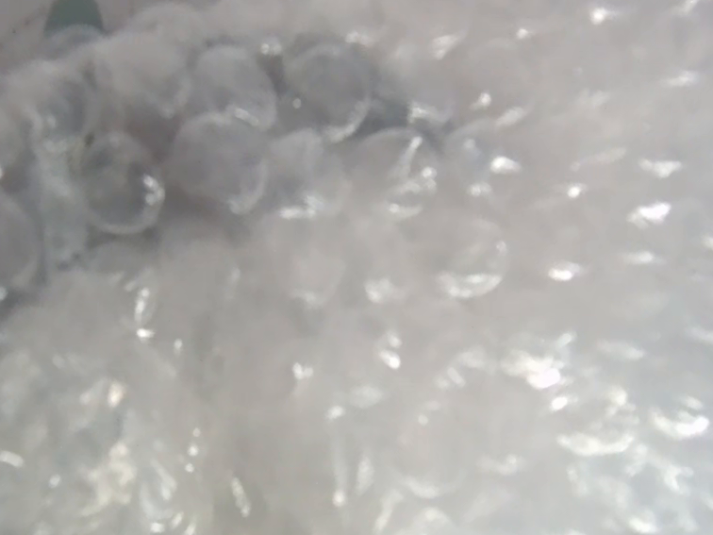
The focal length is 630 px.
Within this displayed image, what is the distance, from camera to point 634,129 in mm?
97

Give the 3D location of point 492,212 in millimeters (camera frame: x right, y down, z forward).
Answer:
(16, -6, 89)

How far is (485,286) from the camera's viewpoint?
85 millimetres

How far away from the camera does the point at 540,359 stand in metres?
0.086

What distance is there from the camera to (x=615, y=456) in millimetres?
88

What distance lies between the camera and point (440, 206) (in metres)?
0.088

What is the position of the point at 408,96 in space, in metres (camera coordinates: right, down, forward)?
(0.006, -0.022, 0.097)

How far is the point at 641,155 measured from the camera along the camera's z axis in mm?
94

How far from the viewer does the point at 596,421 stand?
0.289ft

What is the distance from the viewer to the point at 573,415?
0.088 meters

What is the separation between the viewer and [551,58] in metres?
0.108

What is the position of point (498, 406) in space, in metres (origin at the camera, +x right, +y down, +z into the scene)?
(0.017, 0.017, 0.085)
